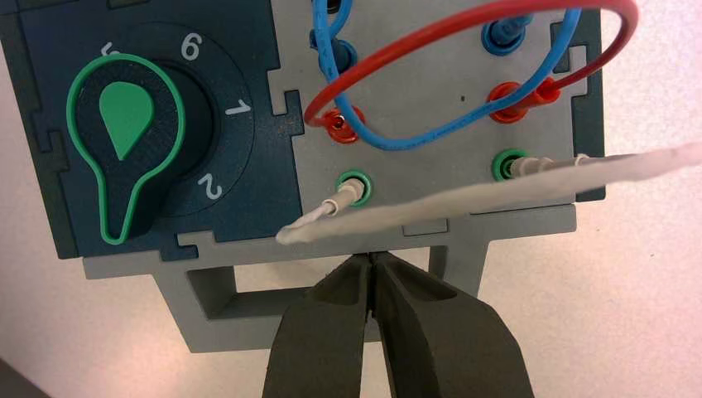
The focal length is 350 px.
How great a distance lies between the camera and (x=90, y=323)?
0.836 ft

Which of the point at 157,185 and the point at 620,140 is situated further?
the point at 620,140

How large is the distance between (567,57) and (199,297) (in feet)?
0.541

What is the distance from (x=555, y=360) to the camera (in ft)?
0.732

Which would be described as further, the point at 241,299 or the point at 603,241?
the point at 603,241

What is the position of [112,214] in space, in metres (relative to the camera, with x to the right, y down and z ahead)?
(-0.082, 0.006, 0.121)

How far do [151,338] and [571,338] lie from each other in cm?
28.4

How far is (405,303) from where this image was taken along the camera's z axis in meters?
0.087

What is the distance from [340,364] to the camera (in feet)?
0.227

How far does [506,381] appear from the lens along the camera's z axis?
70mm

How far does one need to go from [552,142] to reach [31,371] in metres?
0.375

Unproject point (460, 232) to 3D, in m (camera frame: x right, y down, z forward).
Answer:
(0.041, 0.013, 0.130)

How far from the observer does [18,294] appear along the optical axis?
0.844 ft

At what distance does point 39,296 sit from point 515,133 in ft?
1.078

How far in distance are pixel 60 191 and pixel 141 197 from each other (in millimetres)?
53

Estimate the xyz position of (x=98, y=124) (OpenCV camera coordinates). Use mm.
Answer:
(-84, -24, 117)

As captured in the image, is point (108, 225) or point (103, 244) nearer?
point (108, 225)

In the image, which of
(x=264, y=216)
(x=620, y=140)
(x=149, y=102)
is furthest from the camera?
(x=620, y=140)

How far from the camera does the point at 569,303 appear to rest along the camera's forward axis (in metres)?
0.217

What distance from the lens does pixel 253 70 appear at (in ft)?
0.425

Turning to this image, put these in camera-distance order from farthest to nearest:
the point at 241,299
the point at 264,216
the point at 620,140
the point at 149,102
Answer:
1. the point at 620,140
2. the point at 241,299
3. the point at 264,216
4. the point at 149,102

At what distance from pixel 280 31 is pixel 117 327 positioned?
0.805 ft

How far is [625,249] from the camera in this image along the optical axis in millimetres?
208
